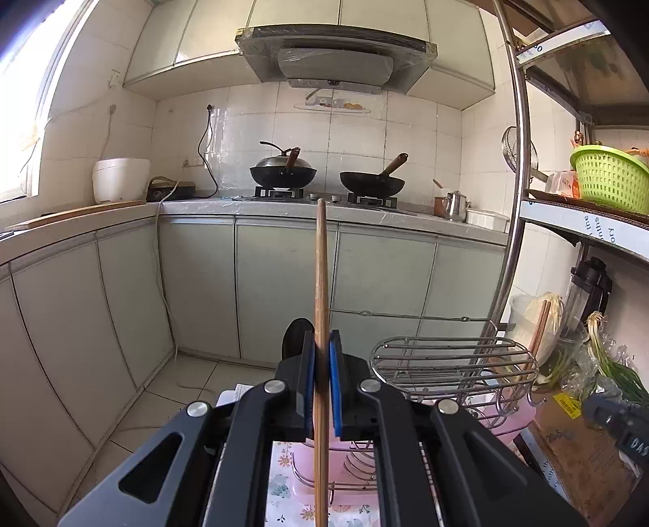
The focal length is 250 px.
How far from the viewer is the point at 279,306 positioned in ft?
3.32

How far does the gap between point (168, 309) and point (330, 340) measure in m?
1.19

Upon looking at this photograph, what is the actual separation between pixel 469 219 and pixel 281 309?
101.4 cm

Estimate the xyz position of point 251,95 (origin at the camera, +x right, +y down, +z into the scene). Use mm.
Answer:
(-445, -1122, 1214)

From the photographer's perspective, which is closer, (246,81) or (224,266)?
(224,266)

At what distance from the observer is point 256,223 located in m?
0.91

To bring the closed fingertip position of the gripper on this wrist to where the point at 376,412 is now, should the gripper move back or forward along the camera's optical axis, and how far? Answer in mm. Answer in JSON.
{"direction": "back", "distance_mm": 60}

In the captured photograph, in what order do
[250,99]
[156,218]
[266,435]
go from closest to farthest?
1. [266,435]
2. [156,218]
3. [250,99]

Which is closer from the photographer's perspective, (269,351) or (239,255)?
(239,255)

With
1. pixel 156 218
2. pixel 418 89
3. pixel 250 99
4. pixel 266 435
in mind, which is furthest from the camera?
pixel 250 99

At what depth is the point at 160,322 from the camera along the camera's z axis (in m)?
0.98

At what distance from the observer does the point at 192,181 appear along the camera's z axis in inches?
49.48

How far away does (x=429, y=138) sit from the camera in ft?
4.20

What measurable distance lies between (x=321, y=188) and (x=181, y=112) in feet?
3.73

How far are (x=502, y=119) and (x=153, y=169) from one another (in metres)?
2.14

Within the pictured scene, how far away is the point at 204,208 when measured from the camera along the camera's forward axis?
0.88 metres

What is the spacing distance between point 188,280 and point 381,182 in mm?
944

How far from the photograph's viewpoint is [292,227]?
2.985 ft

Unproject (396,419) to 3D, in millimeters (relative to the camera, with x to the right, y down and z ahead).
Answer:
(22, 42, 63)

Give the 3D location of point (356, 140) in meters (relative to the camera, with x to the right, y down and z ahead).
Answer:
(0.197, -0.801, 1.310)

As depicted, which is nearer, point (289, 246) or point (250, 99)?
point (289, 246)

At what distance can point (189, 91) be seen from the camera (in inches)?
45.66

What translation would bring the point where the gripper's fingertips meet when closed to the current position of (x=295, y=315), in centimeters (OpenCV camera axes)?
(-11.3, 12.7, 89.5)

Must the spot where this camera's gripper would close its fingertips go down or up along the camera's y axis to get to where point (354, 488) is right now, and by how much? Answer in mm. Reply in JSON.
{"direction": "down", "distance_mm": 217}

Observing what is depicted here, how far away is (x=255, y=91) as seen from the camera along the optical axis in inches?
47.37

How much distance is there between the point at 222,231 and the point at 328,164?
77.9cm

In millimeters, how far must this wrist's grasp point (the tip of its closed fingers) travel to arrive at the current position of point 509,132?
672
